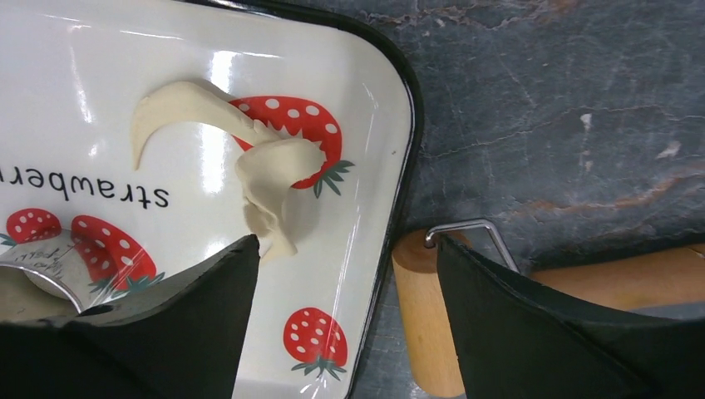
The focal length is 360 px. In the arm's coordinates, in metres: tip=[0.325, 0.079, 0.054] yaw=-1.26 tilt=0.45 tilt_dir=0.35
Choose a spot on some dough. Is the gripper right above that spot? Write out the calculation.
Dough: pixel (280, 161)
Going straight down, the gripper lands at: (350, 198)
Error right in the image: about -0.034 m
Error up in the image: about 0.022 m
Image right, in the arm's axes = (cos(yaw), sin(yaw)) = (cos(-1.26), sin(-1.26)) = (0.306, -0.952)
Image up, in the arm's axes = (-sin(yaw), cos(yaw)) = (0.952, 0.306)
Move = error right * image right + error up * image up = -0.034 * (0.306, -0.952) + 0.022 * (0.952, 0.306) = (0.011, 0.039) m
Goal = tip + move = (0.325, 0.079) + (0.011, 0.039) = (0.336, 0.118) m
Distance to move = sqrt(0.011^2 + 0.039^2) = 0.041 m
Lined up (within 0.02 m)? 0.041 >= 0.02, so no
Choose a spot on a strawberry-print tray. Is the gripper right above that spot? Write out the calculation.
Strawberry-print tray: pixel (302, 66)
Going straight down, the gripper lands at: (350, 198)
Error right in the image: about -0.021 m
Error up in the image: about 0.066 m
Image right, in the arm's axes = (cos(yaw), sin(yaw)) = (cos(-1.26), sin(-1.26)) = (0.306, -0.952)
Image up, in the arm's axes = (-sin(yaw), cos(yaw)) = (0.952, 0.306)
Move = error right * image right + error up * image up = -0.021 * (0.306, -0.952) + 0.066 * (0.952, 0.306) = (0.056, 0.040) m
Goal = tip + move = (0.325, 0.079) + (0.056, 0.040) = (0.381, 0.119) m
Distance to move = sqrt(0.056^2 + 0.040^2) = 0.069 m
Lined up (within 0.02 m)? 0.069 >= 0.02, so no
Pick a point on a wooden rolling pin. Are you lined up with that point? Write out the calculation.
Wooden rolling pin: pixel (657, 278)
Going straight down, the gripper lands at: (350, 198)
Error right in the image: about 0.154 m
Error up in the image: about -0.033 m
Image right, in the arm's axes = (cos(yaw), sin(yaw)) = (cos(-1.26), sin(-1.26)) = (0.306, -0.952)
Image up, in the arm's axes = (-sin(yaw), cos(yaw)) = (0.952, 0.306)
Move = error right * image right + error up * image up = 0.154 * (0.306, -0.952) + (-0.033) * (0.952, 0.306) = (0.016, -0.157) m
Goal = tip + move = (0.325, 0.079) + (0.016, -0.157) = (0.341, -0.078) m
Distance to move = sqrt(0.016^2 + (-0.157)^2) = 0.158 m
Lined up (within 0.02 m)? 0.158 >= 0.02, so no
